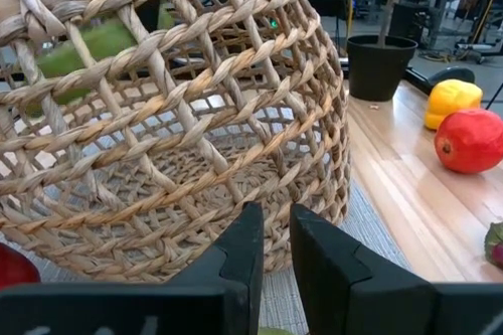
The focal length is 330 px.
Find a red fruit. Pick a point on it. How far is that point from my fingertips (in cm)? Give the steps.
Where the fingertips would meet: pixel (280, 213), depth ≈ 10.9 cm
Red fruit: pixel (474, 136), depth ≈ 36.0 cm
Forward = object depth - fingertip depth = 36.0 - 10.9 = 25.1 cm
Right of the fingertips ≈ 24.0 cm
Down from the fingertips ≈ -4.2 cm
Total distance = sqrt(forward^2 + right^2 + down^2) = sqrt(25.1^2 + 24.0^2 + (-4.2)^2) = 35.0 cm
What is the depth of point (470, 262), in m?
0.27
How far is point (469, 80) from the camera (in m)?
0.61
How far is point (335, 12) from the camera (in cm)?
100.8
